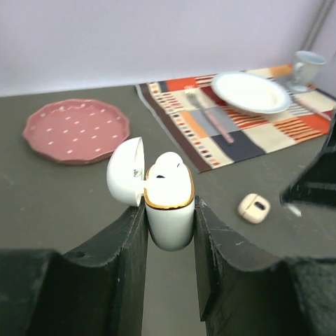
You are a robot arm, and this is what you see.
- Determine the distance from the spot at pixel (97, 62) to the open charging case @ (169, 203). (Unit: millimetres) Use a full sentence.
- From the spot at pixel (97, 62) to the open charging case @ (169, 203) it is 650 mm.
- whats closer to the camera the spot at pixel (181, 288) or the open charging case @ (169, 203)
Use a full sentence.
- Comparing the spot at pixel (181, 288) and the open charging case @ (169, 203), the smaller distance from the camera belongs to the open charging case @ (169, 203).
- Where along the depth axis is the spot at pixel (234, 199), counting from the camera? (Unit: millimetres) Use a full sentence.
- From the lens, the spot at pixel (234, 199) is about 483 mm away.
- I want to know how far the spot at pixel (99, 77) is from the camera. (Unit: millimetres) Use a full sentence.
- The range from the camera to the spot at pixel (99, 77) is 700 mm.
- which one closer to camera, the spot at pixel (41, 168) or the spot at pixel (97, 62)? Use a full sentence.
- Comparing the spot at pixel (41, 168) and the spot at pixel (97, 62), the smaller distance from the camera belongs to the spot at pixel (41, 168).
